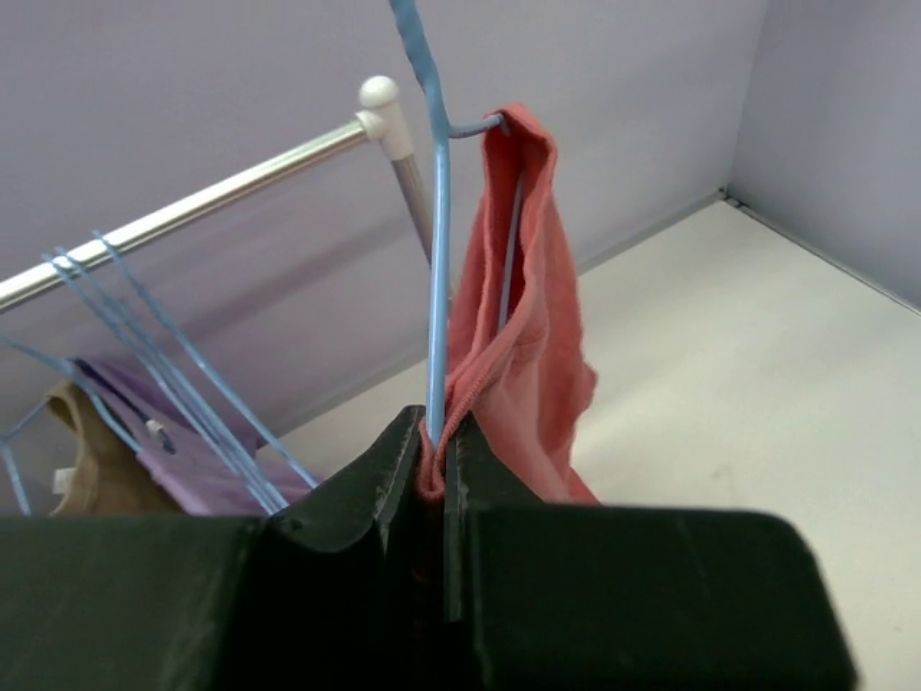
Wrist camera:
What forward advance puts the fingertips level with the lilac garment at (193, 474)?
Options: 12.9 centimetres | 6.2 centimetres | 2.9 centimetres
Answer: 12.9 centimetres
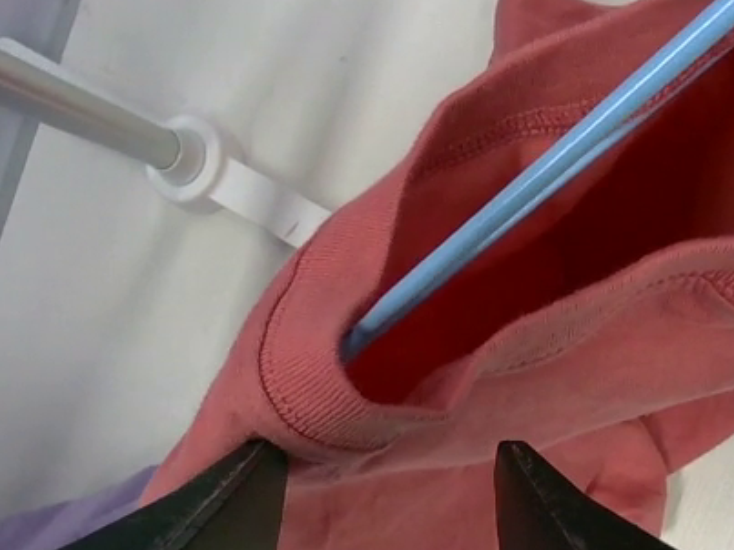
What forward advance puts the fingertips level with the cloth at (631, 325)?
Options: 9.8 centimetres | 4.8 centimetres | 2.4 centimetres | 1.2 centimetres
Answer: 2.4 centimetres
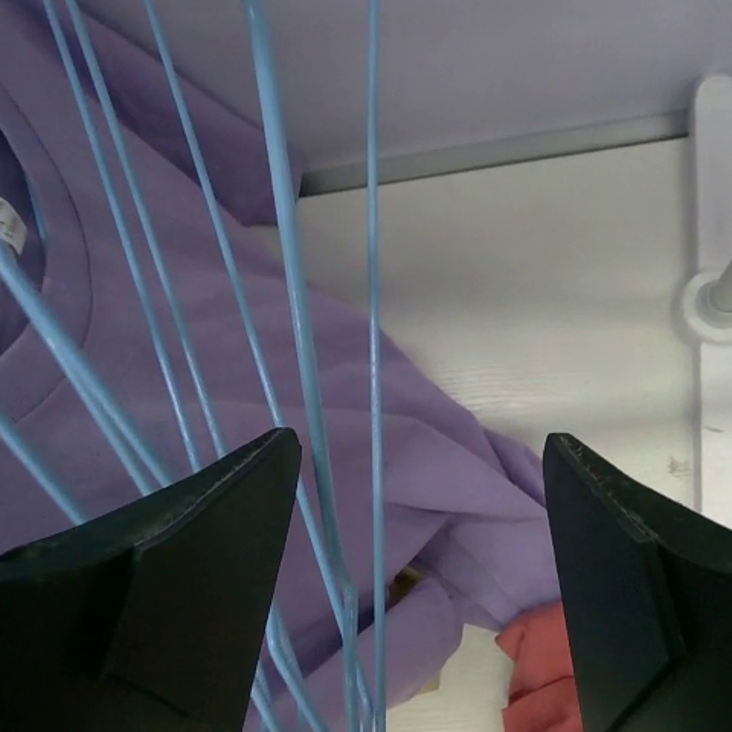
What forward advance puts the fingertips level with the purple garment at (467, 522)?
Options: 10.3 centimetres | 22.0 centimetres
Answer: 10.3 centimetres
